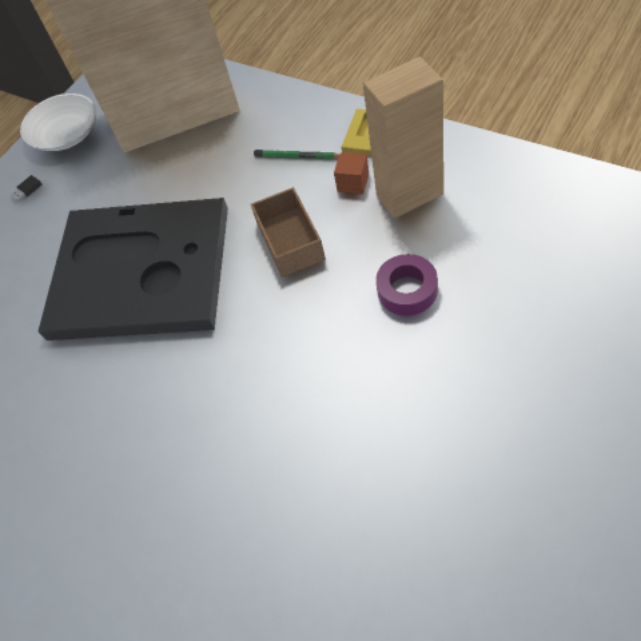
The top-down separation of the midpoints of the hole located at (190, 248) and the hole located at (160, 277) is 43 mm.
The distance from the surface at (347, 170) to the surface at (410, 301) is 169 mm.
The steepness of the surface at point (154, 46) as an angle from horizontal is 90 degrees.
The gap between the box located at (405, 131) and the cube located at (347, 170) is 14 mm.
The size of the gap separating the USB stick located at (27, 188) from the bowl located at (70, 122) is 32 mm.
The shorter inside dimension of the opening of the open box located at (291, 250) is 43 mm.
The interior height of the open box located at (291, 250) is 29 mm.
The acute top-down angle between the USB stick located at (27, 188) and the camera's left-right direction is 50 degrees.
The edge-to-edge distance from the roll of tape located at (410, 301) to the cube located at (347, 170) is 103 mm.
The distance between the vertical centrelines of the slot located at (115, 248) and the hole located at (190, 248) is 81 mm.
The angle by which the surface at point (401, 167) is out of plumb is 0 degrees.
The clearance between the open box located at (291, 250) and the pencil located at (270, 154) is 68 mm.
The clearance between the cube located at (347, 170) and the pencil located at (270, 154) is 18 mm.
